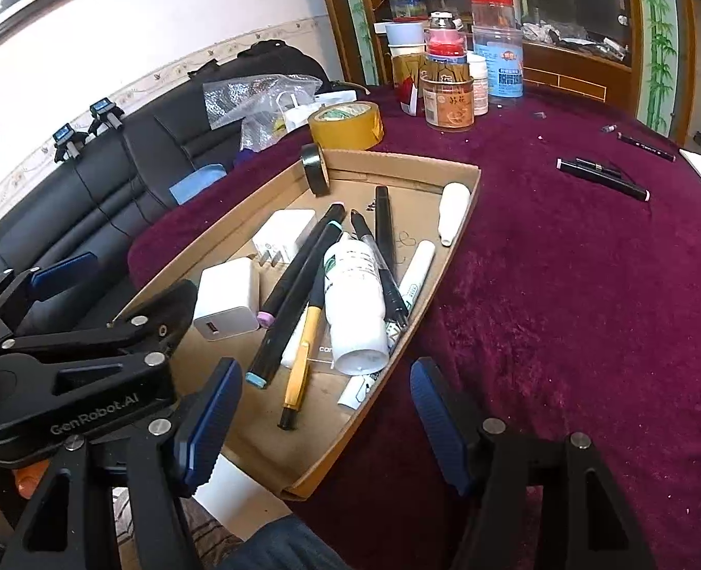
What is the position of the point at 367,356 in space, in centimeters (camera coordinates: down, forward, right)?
(3.6, 15.7, 0.9)

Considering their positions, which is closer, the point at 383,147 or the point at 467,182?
the point at 467,182

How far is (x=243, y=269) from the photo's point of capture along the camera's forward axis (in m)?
0.23

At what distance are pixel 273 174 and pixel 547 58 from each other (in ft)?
3.85

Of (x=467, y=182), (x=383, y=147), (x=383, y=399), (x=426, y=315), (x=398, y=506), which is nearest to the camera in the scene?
(x=398, y=506)

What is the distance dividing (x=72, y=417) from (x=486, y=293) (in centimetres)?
25.6

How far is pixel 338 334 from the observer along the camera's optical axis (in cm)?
16.2

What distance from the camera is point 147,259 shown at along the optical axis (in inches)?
13.40

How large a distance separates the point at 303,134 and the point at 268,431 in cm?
46.8

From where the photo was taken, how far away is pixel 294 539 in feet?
0.81

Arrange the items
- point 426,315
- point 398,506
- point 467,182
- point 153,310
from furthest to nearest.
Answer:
1. point 467,182
2. point 426,315
3. point 398,506
4. point 153,310

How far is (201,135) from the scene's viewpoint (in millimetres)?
1038

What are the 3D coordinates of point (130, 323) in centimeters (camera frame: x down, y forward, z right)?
(1.6, 10.2, -8.6)

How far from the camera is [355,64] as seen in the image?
150.9cm

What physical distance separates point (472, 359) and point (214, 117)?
1245mm

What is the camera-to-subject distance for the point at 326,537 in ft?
0.44

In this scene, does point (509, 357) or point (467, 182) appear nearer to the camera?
point (509, 357)

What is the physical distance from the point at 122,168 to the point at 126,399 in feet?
3.85

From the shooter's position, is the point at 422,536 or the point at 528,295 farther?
the point at 528,295

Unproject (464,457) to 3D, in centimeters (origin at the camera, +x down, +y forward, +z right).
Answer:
(4.4, 6.9, 3.0)

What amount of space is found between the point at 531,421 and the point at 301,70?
158.6 centimetres

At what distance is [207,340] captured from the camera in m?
0.22

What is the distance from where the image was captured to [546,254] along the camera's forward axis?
0.24 metres
